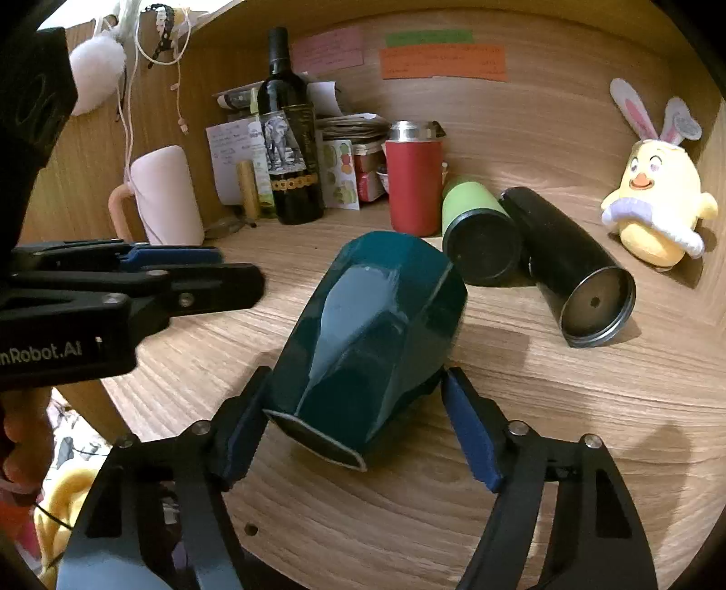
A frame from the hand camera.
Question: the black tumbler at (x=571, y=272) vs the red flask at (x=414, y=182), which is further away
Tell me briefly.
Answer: It's the red flask.

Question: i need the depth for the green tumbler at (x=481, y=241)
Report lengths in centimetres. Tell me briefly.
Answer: It's roughly 19.1 centimeters from the lens.

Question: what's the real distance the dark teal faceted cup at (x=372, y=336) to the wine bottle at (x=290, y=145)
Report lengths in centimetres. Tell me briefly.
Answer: Just about 31.3 centimeters.

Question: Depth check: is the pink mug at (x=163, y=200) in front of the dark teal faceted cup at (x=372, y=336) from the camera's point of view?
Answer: nope

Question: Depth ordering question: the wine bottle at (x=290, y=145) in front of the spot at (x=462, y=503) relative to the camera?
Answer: nope

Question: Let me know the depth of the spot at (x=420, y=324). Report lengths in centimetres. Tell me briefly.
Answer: Estimated at 9.7 centimeters.

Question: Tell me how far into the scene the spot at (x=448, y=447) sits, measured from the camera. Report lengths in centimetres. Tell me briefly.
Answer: 11.0 centimeters.

